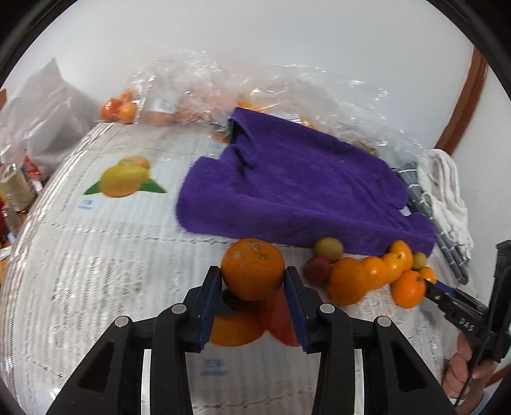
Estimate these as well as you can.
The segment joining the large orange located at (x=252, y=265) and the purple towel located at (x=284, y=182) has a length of 5.5 inches.
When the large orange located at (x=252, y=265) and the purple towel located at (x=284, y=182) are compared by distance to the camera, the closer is the large orange.
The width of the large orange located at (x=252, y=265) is 1.4 inches.
